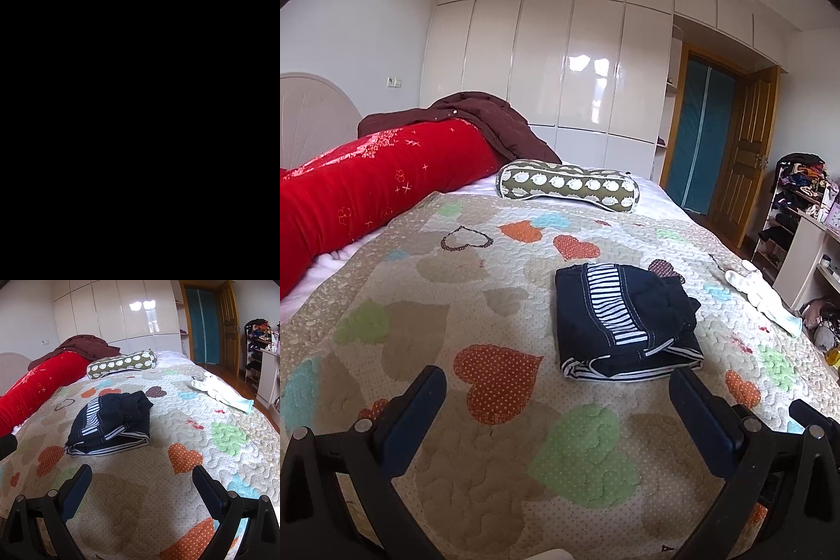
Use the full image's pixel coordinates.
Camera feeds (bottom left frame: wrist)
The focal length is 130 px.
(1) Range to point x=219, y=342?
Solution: roughly 89.7 in
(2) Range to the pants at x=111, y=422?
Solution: roughly 9.0 in
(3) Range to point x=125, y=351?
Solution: roughly 76.5 in
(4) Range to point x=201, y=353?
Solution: roughly 101.9 in
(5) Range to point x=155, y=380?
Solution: roughly 19.7 in
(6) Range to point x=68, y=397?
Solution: roughly 21.7 in
